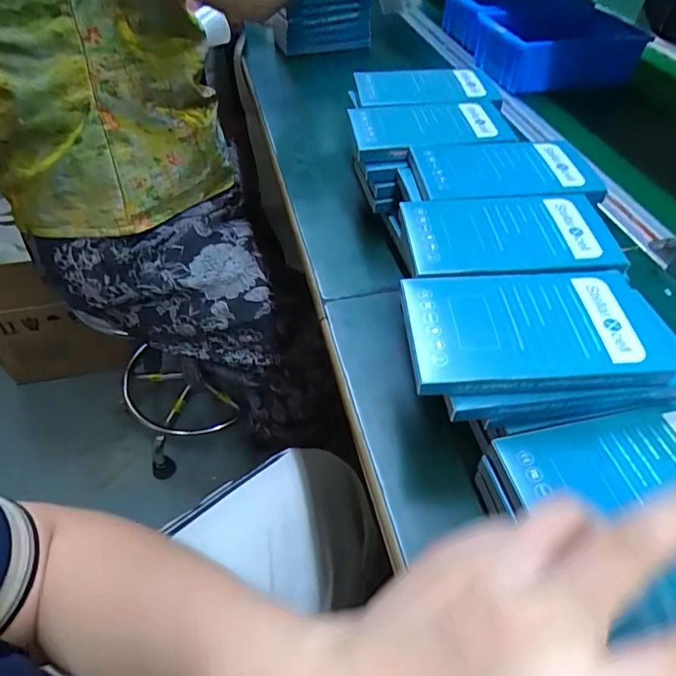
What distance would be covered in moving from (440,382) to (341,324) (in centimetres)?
15.2

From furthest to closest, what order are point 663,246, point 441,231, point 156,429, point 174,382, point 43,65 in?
point 174,382 → point 156,429 → point 43,65 → point 663,246 → point 441,231

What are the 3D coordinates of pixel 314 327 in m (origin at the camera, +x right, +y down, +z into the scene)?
(-0.030, -0.013, 0.644)

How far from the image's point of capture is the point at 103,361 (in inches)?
45.62

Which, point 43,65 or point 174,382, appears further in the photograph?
point 174,382

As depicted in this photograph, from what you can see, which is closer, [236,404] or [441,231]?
[441,231]

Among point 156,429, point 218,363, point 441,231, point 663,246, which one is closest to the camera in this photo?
point 441,231

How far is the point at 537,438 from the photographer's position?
285mm

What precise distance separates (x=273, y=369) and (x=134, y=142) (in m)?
0.331

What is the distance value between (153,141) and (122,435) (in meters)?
0.739

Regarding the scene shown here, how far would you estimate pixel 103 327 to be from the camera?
78.2 cm

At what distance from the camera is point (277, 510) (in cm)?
55.5

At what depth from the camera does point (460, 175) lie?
15.06 inches

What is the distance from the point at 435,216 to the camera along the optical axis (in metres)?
0.349

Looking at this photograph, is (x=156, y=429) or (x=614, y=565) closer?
(x=614, y=565)

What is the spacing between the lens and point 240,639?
8.09 inches

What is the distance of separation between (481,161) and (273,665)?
0.361 m

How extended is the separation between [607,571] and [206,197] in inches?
26.95

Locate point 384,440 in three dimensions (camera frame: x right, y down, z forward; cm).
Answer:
(3.3, 7.2, 35.3)

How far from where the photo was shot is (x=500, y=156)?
400 mm

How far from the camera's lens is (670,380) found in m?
0.266

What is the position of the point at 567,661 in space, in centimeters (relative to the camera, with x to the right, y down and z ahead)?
(6.8, 9.5, 14.8)

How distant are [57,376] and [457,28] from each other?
1.096m
